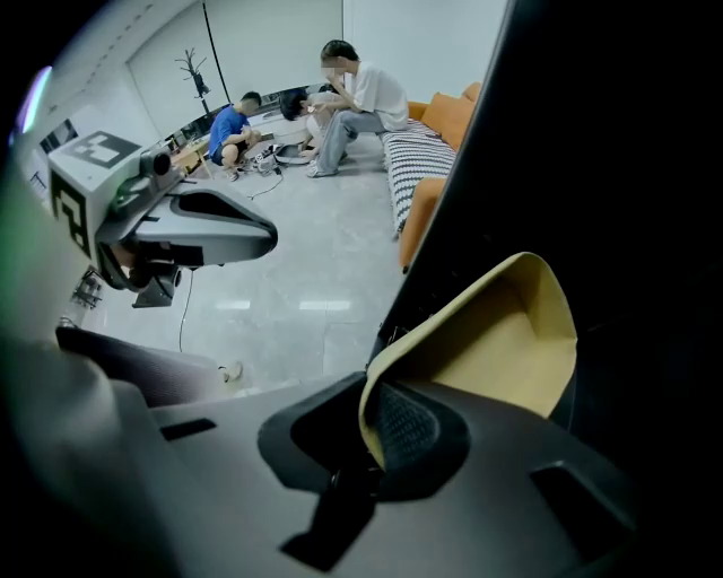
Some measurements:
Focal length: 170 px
Operator: Compute the depth of pixel (319, 312) in camera coordinates. Reply in plain English.
Robot: It's 79.3 cm away.
Operator: Pixel (257, 187) is further than pixel (285, 382) by how much? Reply in plain English.
Robot: by 60.0 cm
Operator: I'd like to know the distance between pixel (329, 215) and pixel (319, 312). Reply in plain English.
Robot: About 66.8 cm.
Operator: More than 36 cm between the camera and pixel (313, 351)? Yes or no?
Robot: Yes.
Operator: 60 cm — is pixel (235, 307) closer than that to the camera? Yes or no?
Robot: No.
